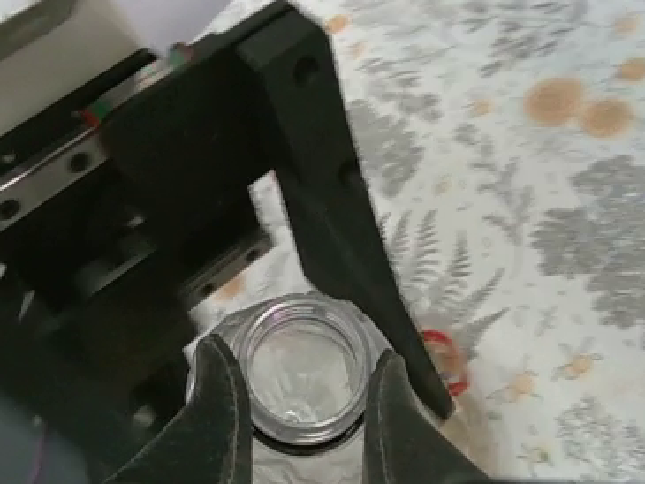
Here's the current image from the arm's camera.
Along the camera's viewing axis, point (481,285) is 45.2 centimeters out.
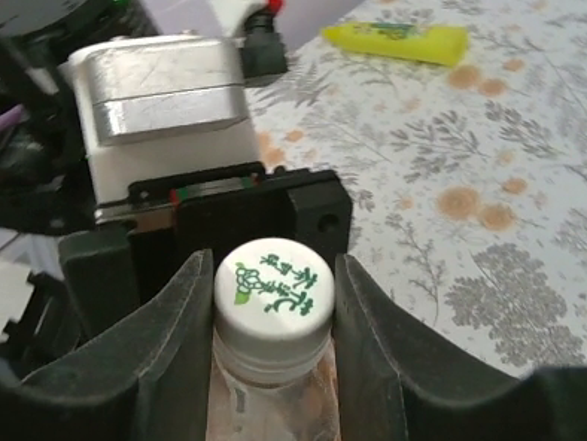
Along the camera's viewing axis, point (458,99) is 65.2 centimeters out.
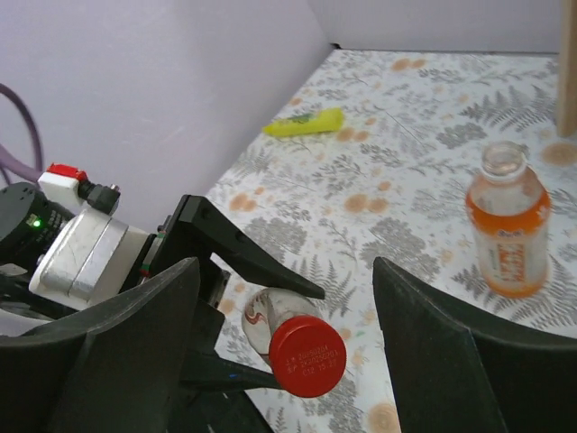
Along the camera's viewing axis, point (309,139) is 76.3 centimeters out.
